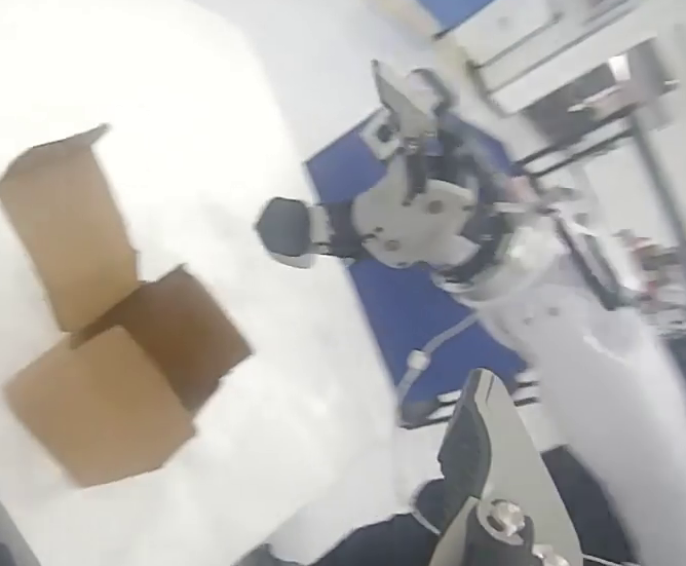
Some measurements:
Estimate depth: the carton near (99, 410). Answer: 23.1cm
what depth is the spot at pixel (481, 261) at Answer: 37.0cm
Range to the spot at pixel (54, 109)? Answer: 37.6cm
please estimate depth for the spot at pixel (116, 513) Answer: 27.9cm
